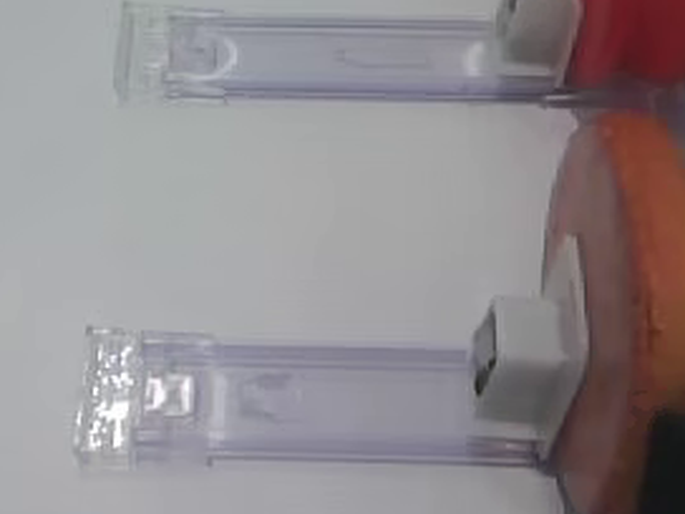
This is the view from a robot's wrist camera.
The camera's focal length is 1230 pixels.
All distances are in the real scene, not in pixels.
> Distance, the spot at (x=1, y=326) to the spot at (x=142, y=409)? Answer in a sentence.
Taking depth into account, the spot at (x=1, y=326) and the spot at (x=142, y=409) are 5.0 centimetres apart.
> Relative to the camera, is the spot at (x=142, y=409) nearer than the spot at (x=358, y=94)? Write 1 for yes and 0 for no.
1
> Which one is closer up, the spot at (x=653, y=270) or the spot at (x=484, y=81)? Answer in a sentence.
From the camera's viewpoint, the closer of the spot at (x=653, y=270) and the spot at (x=484, y=81) is the spot at (x=653, y=270).
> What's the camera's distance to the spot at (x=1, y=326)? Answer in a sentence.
In camera coordinates, the spot at (x=1, y=326) has a depth of 35.4 centimetres.
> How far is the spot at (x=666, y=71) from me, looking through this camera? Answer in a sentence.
From the look of it, the spot at (x=666, y=71) is 37.8 centimetres from the camera.
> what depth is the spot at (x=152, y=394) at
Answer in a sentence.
Relative to the camera, the spot at (x=152, y=394) sits at a depth of 34.6 centimetres.
